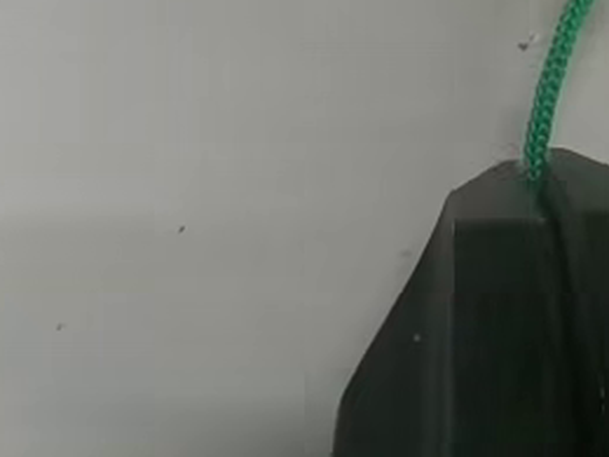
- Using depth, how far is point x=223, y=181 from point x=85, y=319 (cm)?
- Approximately 2.1cm.
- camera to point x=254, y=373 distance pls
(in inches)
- Approximately 4.0in.
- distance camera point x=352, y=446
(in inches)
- Approximately 2.7in.
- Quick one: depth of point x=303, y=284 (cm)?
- Approximately 10.5cm.
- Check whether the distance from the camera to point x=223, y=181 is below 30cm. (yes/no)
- Yes.
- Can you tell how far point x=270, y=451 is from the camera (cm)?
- Approximately 9.9cm.
